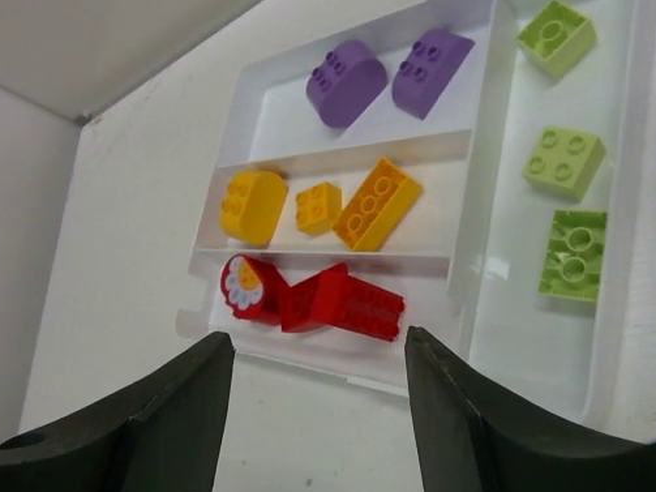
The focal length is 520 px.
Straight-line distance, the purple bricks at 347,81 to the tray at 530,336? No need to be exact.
23 cm
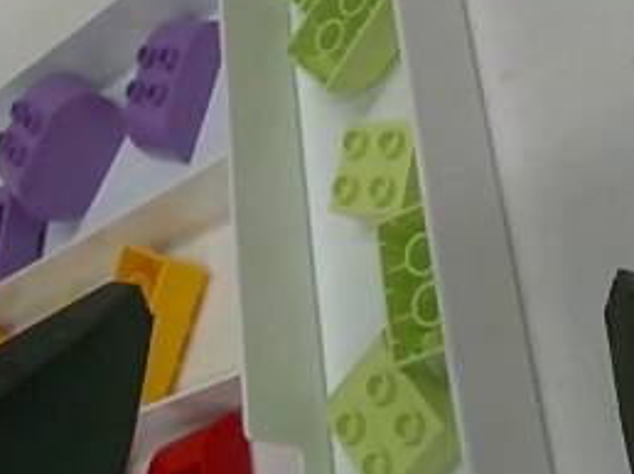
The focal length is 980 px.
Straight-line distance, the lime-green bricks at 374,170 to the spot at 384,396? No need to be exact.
7 cm
